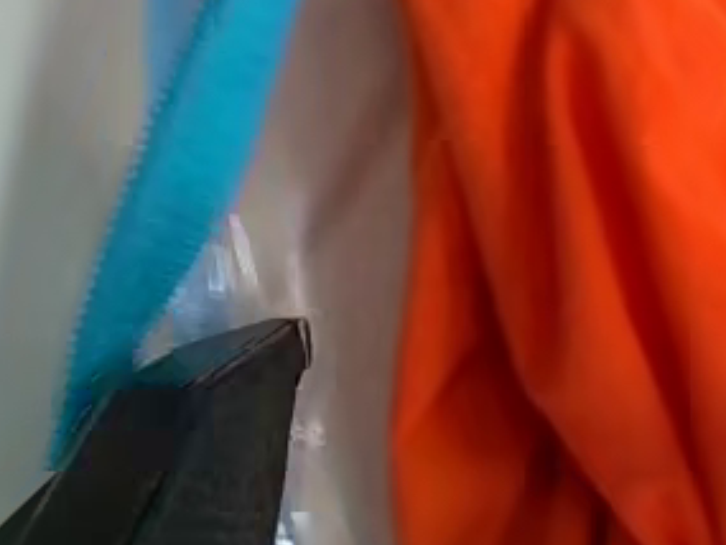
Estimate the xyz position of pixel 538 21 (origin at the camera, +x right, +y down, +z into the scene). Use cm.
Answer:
(1.8, -2.6, 10.2)

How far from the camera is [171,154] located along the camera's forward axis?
93 mm

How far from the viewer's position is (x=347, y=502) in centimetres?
10.6

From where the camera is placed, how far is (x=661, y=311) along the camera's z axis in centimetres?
9.2

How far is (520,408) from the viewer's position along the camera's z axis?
0.100 metres

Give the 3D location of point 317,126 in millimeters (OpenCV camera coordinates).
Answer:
(-5, -16, 112)

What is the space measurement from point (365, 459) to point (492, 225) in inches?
1.11

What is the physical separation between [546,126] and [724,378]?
0.097 ft

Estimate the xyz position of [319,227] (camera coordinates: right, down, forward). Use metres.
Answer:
(-0.004, -0.005, 0.110)

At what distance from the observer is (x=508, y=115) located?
0.100 metres

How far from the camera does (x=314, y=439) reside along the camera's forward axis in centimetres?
10.6

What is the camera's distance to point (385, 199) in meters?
0.112

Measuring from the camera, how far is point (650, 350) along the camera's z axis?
0.092 m

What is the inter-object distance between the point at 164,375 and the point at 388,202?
40mm

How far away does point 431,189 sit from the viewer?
104 millimetres

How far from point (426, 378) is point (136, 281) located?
0.029 m

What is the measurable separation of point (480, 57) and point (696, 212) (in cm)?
2.7

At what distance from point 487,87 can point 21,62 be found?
0.157 feet
